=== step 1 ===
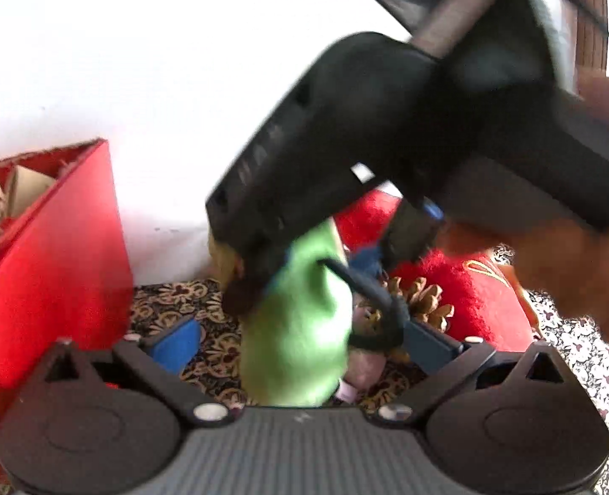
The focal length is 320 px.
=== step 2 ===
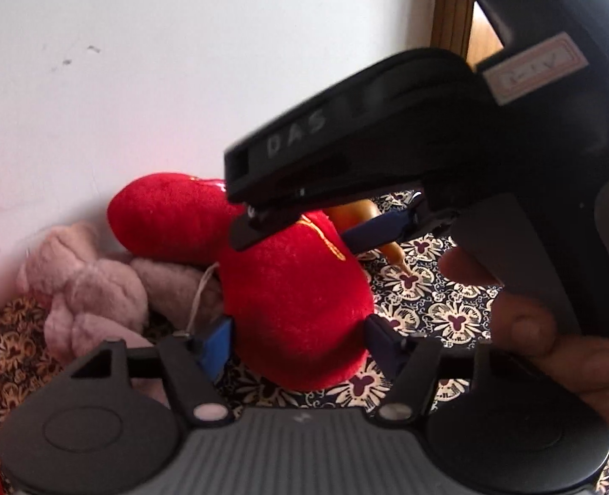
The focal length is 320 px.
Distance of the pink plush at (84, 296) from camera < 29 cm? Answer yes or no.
Yes
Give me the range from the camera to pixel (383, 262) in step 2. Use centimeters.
Approx. 27.6 cm
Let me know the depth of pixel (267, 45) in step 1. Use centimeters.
Approx. 21.7 cm
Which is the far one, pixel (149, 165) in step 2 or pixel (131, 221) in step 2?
Pixel (149, 165) in step 2
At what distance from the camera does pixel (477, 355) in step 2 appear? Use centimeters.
Approx. 8.2 cm
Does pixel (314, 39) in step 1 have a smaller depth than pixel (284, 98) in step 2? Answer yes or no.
Yes
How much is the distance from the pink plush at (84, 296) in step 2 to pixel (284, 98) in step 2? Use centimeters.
Approx. 27.6 cm
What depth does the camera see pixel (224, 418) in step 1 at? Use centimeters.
Approx. 5.7 cm
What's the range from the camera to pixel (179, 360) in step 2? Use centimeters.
Approx. 8.4 cm
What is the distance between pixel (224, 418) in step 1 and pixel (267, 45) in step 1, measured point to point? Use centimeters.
Approx. 25.7 cm
